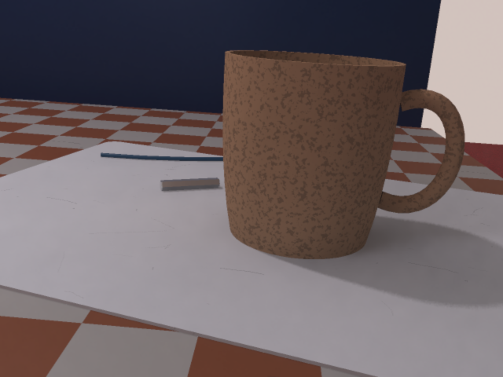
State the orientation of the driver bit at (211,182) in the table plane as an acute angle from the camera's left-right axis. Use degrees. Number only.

21

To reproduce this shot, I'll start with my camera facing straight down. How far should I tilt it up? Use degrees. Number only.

73

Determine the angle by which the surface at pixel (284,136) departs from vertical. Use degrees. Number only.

2

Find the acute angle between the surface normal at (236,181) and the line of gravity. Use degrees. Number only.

84

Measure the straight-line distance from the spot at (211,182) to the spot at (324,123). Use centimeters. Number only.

15.2

